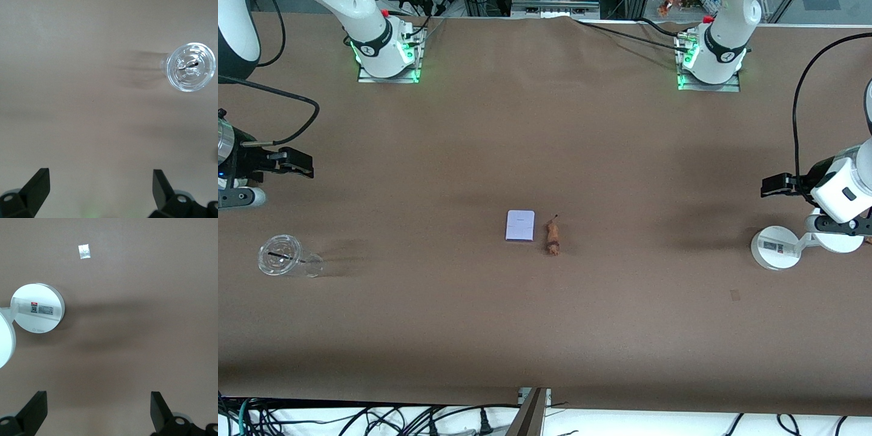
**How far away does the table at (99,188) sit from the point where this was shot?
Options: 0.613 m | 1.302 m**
0.613 m

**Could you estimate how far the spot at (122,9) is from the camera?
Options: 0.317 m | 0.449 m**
0.449 m

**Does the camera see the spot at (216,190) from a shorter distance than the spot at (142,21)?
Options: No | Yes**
No

